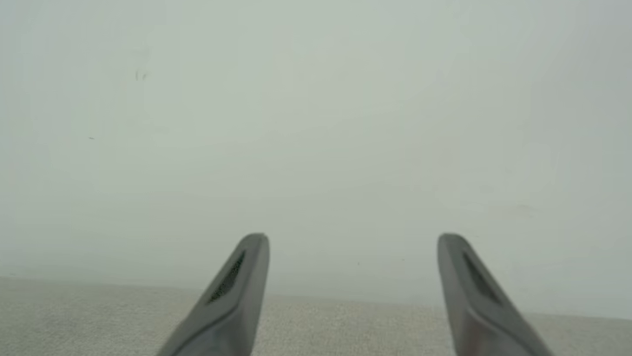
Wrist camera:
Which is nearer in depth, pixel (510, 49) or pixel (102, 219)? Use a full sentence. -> For pixel (510, 49) versus pixel (102, 219), closer to the camera is pixel (510, 49).
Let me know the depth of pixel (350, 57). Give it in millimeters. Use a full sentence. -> In this image, the depth of pixel (350, 57) is roughly 562 millimetres.
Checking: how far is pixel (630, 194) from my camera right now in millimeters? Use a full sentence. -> Seen from the camera, pixel (630, 194) lies at a depth of 525 millimetres.
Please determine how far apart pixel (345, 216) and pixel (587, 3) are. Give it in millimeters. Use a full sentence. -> Between pixel (345, 216) and pixel (587, 3), the distance is 396 millimetres.
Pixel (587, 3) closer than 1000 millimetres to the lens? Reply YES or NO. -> YES
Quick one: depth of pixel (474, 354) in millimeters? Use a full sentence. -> The estimated depth of pixel (474, 354) from the camera is 79 millimetres.
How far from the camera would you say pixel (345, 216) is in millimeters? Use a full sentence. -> Pixel (345, 216) appears at a camera distance of 619 millimetres.
